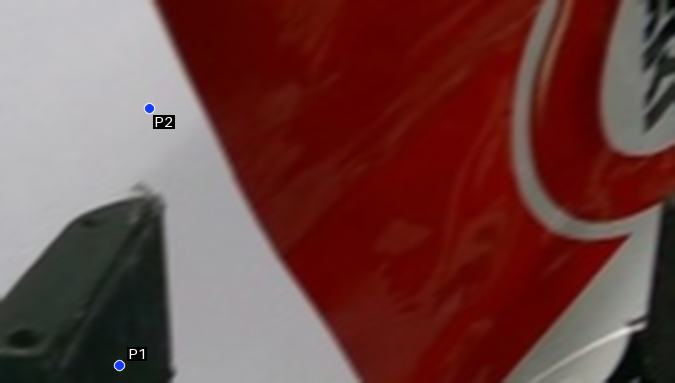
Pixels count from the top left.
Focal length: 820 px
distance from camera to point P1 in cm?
7.7 cm.
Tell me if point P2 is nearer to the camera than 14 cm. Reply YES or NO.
NO.
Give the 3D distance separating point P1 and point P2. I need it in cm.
21.2 cm.
